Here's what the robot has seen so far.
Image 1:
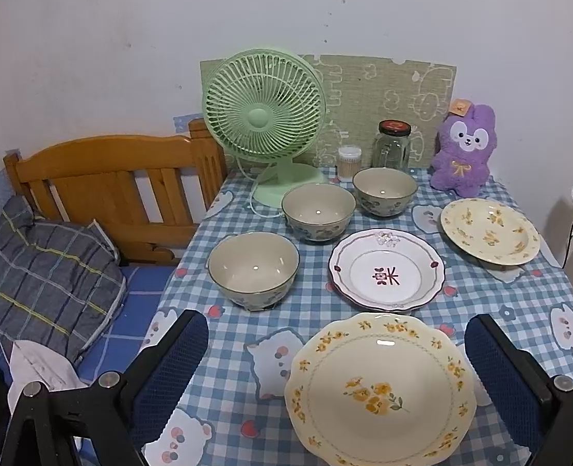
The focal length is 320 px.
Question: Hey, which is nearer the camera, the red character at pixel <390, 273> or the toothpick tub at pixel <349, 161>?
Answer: red character

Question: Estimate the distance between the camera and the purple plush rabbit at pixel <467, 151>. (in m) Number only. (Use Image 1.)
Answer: 0.598

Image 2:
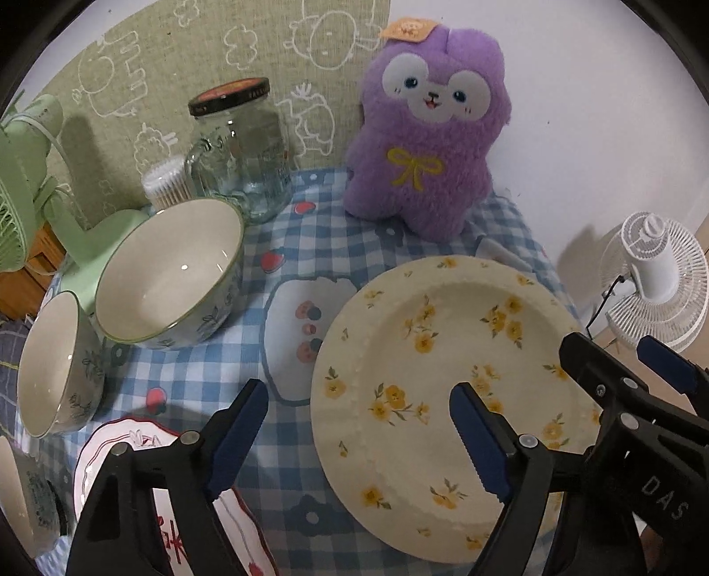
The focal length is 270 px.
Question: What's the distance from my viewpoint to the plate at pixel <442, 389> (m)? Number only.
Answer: 0.171

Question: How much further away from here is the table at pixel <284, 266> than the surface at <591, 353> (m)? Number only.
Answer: 0.144

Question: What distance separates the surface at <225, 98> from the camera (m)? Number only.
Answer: 0.142

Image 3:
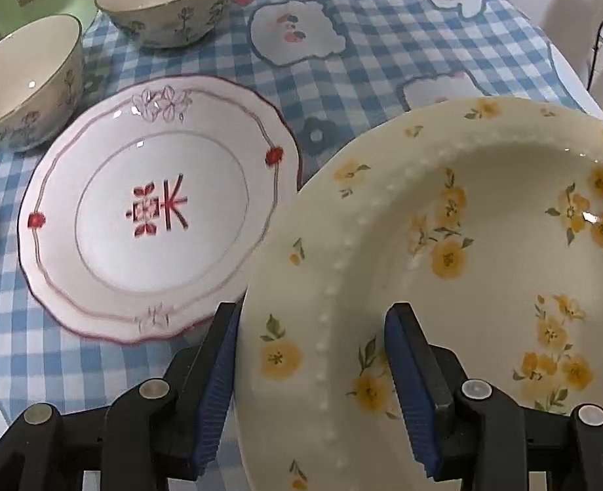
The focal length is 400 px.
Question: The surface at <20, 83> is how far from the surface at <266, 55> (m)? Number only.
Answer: 0.217

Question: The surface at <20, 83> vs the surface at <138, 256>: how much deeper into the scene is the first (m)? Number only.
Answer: 0.036

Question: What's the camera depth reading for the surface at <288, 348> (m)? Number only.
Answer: 0.110

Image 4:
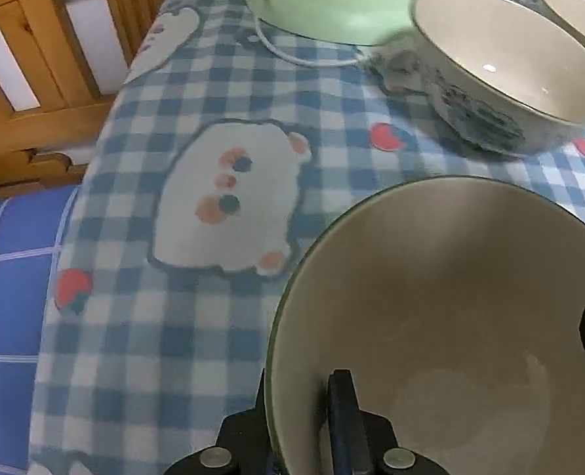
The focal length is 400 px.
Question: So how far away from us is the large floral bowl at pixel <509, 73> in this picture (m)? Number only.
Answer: 0.222

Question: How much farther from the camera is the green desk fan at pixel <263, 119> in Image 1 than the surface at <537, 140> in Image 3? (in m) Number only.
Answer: 0.364

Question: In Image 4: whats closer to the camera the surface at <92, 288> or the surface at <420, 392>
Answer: surface at <420, 392>

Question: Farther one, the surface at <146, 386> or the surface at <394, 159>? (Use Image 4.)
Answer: surface at <394, 159>

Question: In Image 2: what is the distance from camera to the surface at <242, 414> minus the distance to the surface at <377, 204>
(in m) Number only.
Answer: -0.147

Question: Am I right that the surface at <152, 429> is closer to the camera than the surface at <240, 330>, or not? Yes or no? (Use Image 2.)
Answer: yes

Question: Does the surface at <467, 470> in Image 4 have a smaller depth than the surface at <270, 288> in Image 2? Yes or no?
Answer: yes

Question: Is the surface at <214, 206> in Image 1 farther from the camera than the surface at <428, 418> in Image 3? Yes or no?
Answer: yes

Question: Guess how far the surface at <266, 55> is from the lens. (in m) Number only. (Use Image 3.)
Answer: 0.302

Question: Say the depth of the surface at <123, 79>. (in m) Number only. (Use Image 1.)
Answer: 0.693

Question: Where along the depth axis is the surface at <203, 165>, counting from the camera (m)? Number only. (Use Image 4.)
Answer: 0.214

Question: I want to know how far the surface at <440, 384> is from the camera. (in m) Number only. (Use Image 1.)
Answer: 0.317

